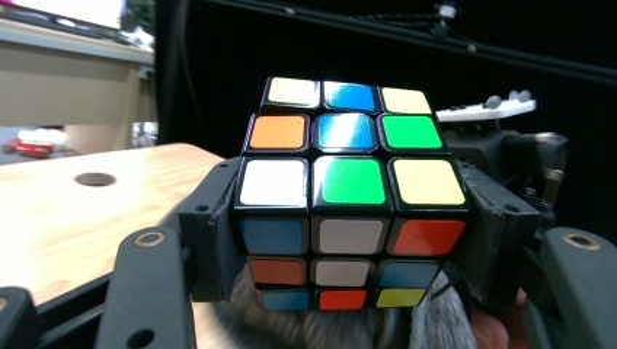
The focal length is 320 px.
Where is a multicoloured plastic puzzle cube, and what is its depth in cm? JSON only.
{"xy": [352, 202], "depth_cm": 7.7}
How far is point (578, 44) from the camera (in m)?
0.90
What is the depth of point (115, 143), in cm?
175.5
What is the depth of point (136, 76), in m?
1.68
